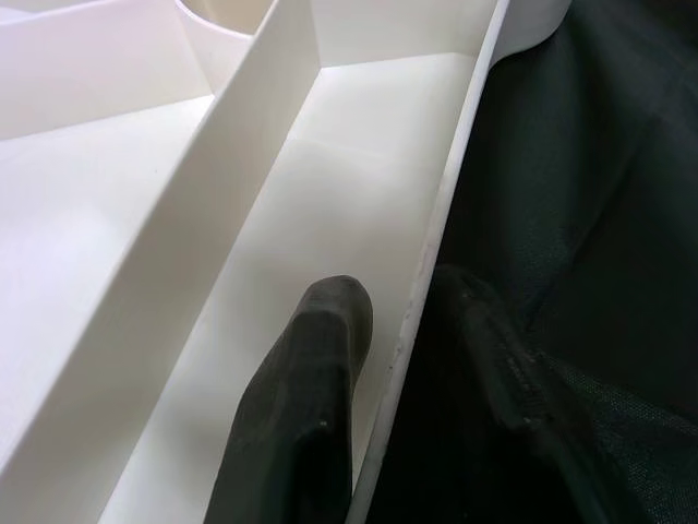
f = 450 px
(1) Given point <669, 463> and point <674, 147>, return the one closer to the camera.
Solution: Point <669, 463>
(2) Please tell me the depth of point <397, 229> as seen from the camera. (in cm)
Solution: 13.9cm
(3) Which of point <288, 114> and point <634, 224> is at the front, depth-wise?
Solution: Point <634, 224>
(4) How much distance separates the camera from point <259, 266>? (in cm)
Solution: 14.2cm
